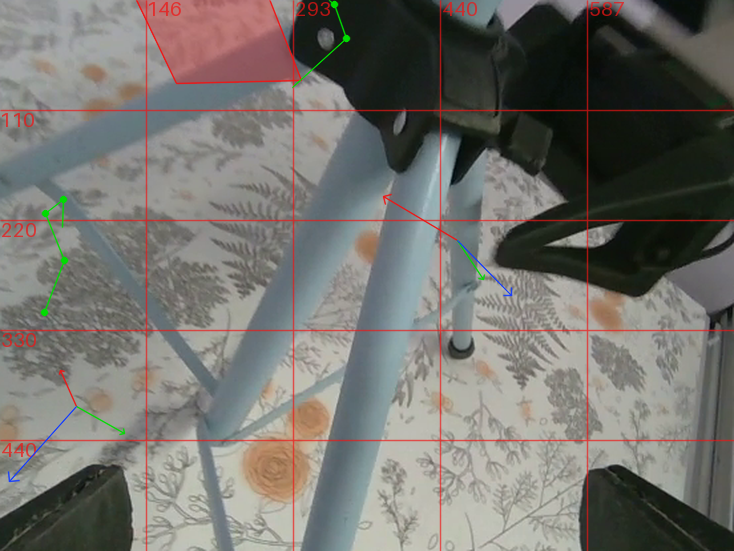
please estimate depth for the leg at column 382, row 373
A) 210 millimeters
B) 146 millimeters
B) 146 millimeters

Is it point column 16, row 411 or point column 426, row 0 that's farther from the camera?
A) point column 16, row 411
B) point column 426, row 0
A) point column 16, row 411

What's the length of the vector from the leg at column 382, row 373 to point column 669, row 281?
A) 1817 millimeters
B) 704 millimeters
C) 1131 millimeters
B) 704 millimeters

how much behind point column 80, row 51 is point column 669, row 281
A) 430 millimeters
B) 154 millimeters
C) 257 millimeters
C) 257 millimeters

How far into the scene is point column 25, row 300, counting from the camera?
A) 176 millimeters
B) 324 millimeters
B) 324 millimeters

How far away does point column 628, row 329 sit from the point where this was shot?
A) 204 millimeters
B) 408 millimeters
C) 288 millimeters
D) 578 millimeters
D) 578 millimeters

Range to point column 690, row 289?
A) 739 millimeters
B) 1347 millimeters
A) 739 millimeters

